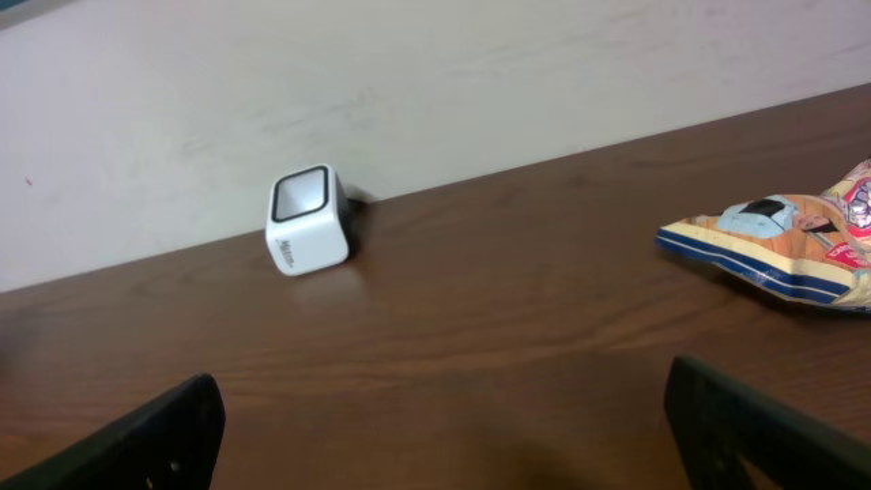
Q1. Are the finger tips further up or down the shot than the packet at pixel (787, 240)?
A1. down

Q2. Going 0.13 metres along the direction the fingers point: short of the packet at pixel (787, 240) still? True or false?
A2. true

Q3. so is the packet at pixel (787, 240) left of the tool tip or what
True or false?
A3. false

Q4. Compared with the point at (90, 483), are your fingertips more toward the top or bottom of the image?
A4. top

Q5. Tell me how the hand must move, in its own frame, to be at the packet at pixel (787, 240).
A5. right: 0.219 metres, down: 0.039 metres, forward: 0.177 metres

